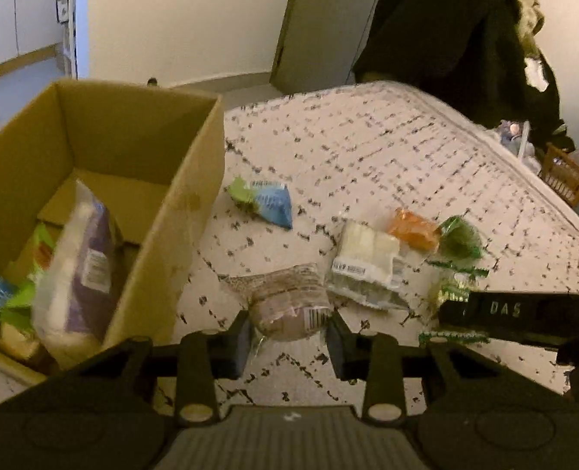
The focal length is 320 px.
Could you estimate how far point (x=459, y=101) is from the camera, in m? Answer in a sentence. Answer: The camera sees point (x=459, y=101) at a depth of 0.534 m.
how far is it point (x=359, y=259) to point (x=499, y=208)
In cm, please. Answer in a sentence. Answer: Point (x=359, y=259) and point (x=499, y=208) sit about 27.0 cm from each other.
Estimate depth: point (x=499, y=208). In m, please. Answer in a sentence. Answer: The estimated depth of point (x=499, y=208) from the camera is 0.364 m.
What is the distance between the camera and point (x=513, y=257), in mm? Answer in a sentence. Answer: The z-distance from the camera to point (x=513, y=257) is 305 mm.
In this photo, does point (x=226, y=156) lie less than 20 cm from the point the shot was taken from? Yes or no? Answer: no
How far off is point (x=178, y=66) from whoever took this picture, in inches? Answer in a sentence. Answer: From the viewpoint of this photo, point (x=178, y=66) is 46.0 in away.
